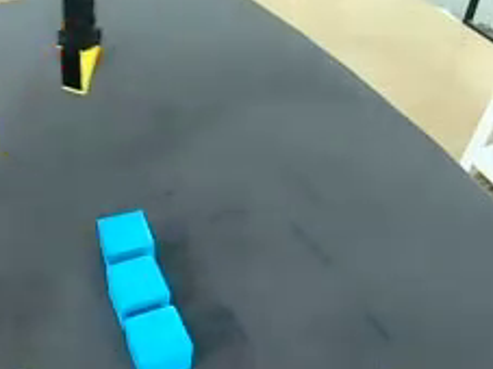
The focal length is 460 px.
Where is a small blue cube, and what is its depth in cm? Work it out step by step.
Pixel: (157, 337)
Edges: (130, 355), (187, 335)
Apparent span = sqrt((187 - 130)^2 + (355 - 335)^2) = 60 px
Physical span ≈ 3.2 cm
Distance = focal length * physical span / apparent span = 460 * 3.2 / 60 = 24.5 cm
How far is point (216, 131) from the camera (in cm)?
41.5
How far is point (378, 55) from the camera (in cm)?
224.3
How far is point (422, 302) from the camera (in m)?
0.307
